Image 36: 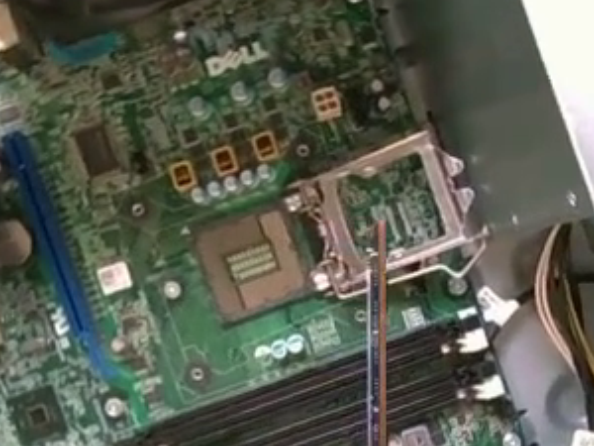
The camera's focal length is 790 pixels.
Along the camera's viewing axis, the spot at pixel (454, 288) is 34 cm out.
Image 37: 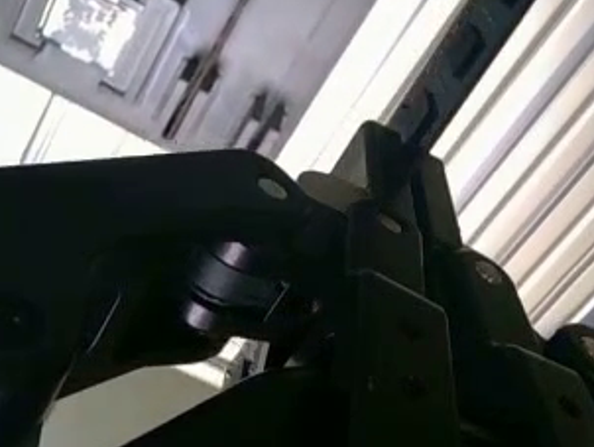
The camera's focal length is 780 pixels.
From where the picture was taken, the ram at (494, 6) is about 14 cm away.
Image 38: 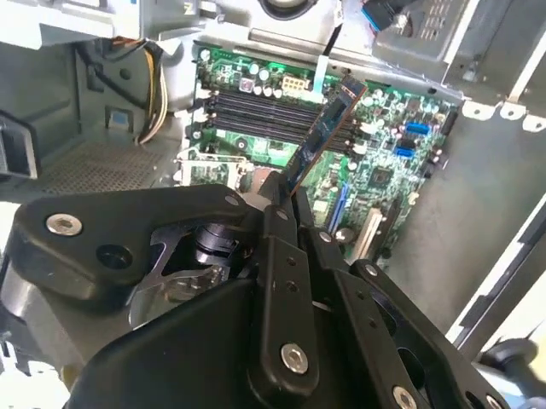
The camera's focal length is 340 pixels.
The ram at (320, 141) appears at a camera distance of 14 cm.
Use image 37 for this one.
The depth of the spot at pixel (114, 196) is 10 cm.
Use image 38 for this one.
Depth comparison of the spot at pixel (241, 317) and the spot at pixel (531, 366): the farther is the spot at pixel (531, 366).
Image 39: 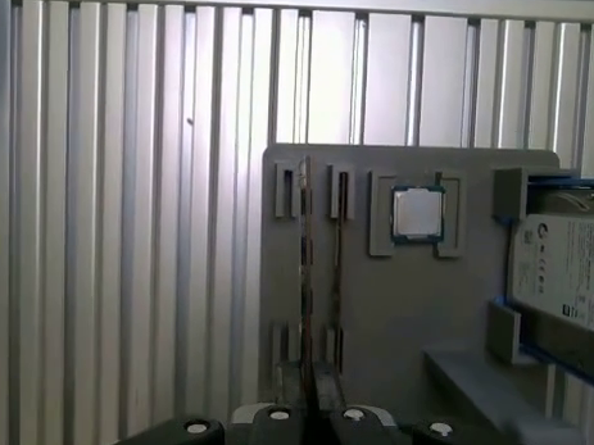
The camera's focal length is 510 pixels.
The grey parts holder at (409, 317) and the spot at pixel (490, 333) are 6 cm apart.
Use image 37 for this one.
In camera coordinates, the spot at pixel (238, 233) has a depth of 10 cm.
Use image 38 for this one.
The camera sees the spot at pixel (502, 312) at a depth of 23 cm.
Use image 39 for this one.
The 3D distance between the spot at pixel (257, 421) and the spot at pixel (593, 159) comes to 35 cm.
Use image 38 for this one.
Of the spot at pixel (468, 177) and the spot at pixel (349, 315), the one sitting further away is the spot at pixel (468, 177).
